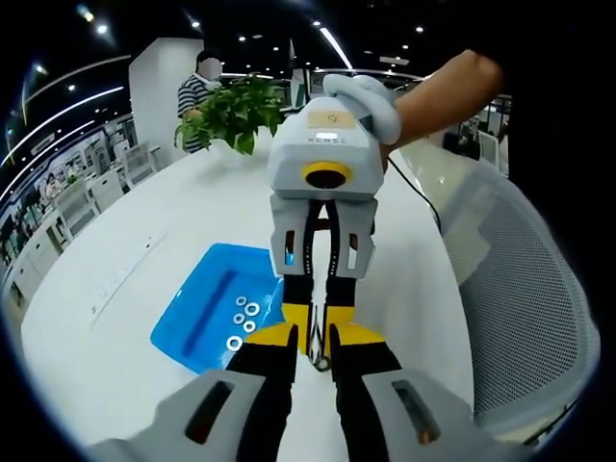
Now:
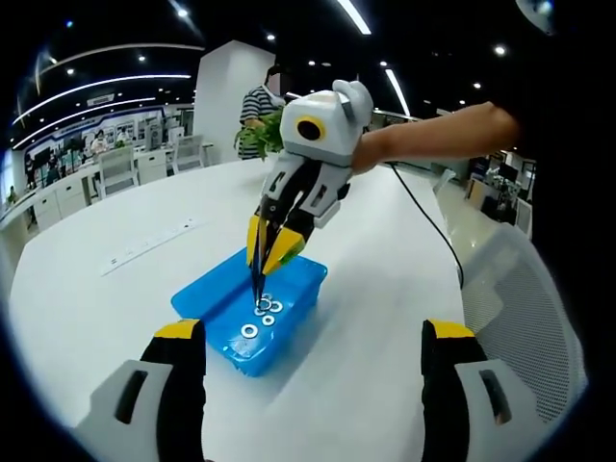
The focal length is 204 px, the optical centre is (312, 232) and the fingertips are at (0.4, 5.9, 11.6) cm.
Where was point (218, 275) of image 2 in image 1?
[187, 294]
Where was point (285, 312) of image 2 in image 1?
[264, 313]
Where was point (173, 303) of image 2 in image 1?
[153, 340]
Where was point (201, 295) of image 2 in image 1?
[177, 322]
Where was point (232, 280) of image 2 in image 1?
[204, 292]
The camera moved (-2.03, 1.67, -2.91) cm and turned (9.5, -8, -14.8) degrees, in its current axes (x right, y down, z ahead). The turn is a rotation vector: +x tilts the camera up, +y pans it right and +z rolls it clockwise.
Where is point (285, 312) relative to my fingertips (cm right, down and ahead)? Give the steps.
Same point in image 1: (264, 313)
Lens distortion: small
Without the rotation = (264, 313) rotated by (-9.5, 8, 14.8) degrees = (266, 339)
Parallax in y = 339 - 312 = 27 px
Pixels from centre = 339 - 232 = 107 px
Depth = (focal length * move down - pixels from centre * move ahead) / parallax = (204 * 1.67 - 107 * (-2.91)) / 27 = (340.68 - (-311.37)) / 27 = 652.05 / 27 = 24.1 cm
Right of the camera ~ -3.4 cm
Down from the camera ~ 10.1 cm
From the fingertips = (right, down, depth) - fingertips = (-3.4, 10.1, 24.1) - (0.4, 5.9, 11.6) = (-3.8, 4.2, 12.5) cm
Between the fingers? no
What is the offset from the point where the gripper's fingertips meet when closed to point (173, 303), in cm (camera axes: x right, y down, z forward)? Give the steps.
Same point in image 1: (153, 340)
Lens distortion: too large to triangulate
Estimated depth ~ 17.2 cm
Right of the camera ~ -14.9 cm
Down from the camera ~ 7.7 cm
From the fingertips = (right, down, depth) - fingertips = (-14.9, 7.7, 17.2) - (0.4, 5.9, 11.6) = (-15.3, 1.8, 5.6) cm
Between the fingers? no
